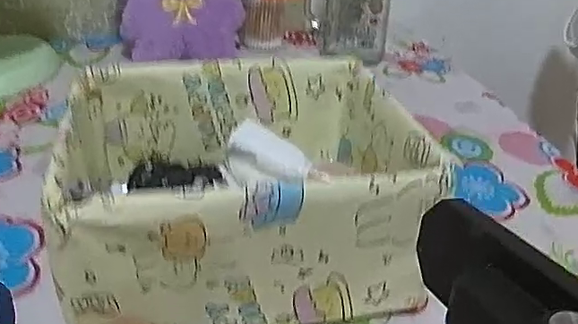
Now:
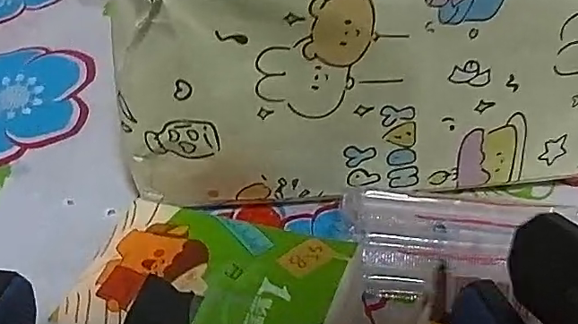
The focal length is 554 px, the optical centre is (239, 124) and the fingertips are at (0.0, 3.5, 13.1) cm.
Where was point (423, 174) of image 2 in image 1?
[269, 317]
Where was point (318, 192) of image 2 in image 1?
out of view
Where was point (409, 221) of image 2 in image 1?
out of view
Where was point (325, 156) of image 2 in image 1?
[193, 311]
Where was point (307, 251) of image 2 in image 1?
out of view
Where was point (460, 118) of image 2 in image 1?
[287, 282]
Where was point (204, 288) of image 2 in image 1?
out of view
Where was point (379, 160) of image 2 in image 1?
[233, 311]
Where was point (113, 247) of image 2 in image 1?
out of view
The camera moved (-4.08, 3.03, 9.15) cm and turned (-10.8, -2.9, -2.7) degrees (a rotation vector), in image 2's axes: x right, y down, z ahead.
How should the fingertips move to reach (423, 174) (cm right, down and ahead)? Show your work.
In image 1: (269, 317)
Lens distortion: small
With the camera's turn undone = (269, 317) rotated by (10.8, 2.9, 2.7) degrees = (289, 208)
Shift in x = 289 − 423 = -134 px
Pixels from centre = 289 − 239 = 50 px
Depth = (focal length × move right − pixels from centre × move ahead) ÷ shift = (554 × (-4.08) − 50 × 9.15) ÷ (-134) = (-2260.32 − 457.5) ÷ (-134) = -2717.82 ÷ (-134) = 20.3 cm
Right of the camera ≈ 7.0 cm
Down from the camera ≈ 1.9 cm
Offset = (right, down, depth) − fingertips = (7.0, 1.9, 20.3) − (0.0, 3.5, 13.1) = (7.0, -1.6, 7.2) cm
If I closed now, would that point be between the fingertips? no
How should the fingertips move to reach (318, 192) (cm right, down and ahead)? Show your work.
In image 1: out of view, so can't triangulate
Depth by eye ≈ 19.5 cm
Right of the camera = (x − centre x) × depth ÷ focal length = (318 − 239) × 19.5 ÷ 554 = 2.8 cm
Down from the camera = (y − centre y) × depth ÷ focal length = (192 − 124) × 19.5 ÷ 554 = 2.4 cm
Offset = (right, down, depth) − fingertips = (2.8, 2.4, 19.5) − (0.0, 3.5, 13.1) = (2.8, -1.1, 6.4) cm
If I closed now, would that point be between the fingertips? no
